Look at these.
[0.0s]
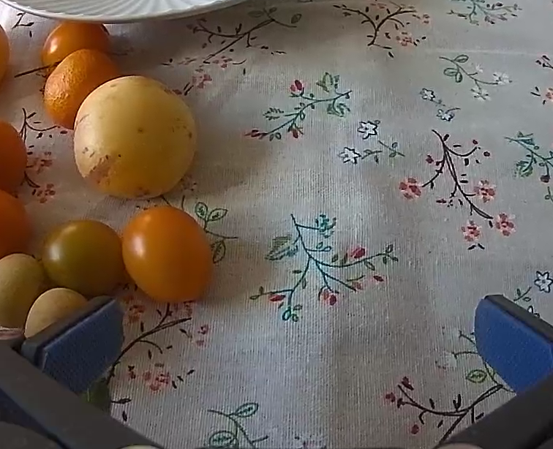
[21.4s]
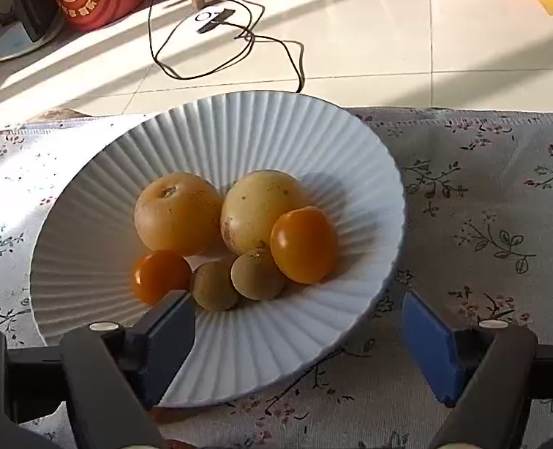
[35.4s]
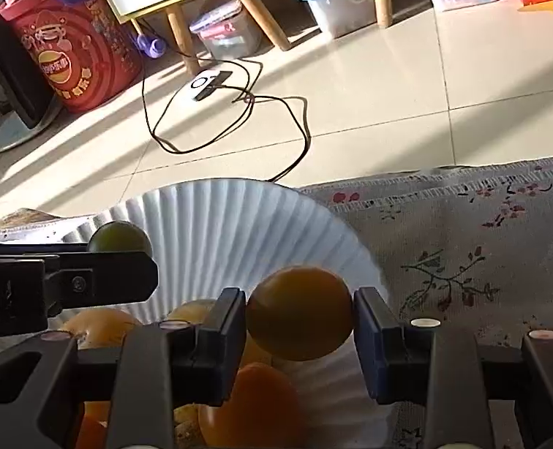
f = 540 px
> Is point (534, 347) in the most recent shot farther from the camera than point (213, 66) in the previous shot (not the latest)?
no
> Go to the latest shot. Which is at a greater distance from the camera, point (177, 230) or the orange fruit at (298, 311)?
point (177, 230)
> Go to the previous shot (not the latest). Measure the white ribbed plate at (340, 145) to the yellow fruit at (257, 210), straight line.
65 mm
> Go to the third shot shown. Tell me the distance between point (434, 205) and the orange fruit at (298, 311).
127 mm
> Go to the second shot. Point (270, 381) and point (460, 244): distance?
128 mm
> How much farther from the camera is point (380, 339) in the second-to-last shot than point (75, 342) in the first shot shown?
149 mm
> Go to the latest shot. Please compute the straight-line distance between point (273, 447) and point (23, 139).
1375 mm
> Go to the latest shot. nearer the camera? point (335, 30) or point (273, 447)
point (273, 447)
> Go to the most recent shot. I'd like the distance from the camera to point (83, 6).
1171 mm
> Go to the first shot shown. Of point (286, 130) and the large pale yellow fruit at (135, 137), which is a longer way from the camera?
point (286, 130)
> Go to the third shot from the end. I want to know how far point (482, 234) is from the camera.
216 mm
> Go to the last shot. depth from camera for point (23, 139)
1321 mm
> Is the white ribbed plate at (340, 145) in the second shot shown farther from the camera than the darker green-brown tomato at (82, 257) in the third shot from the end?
yes
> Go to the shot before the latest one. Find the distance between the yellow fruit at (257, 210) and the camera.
273 mm
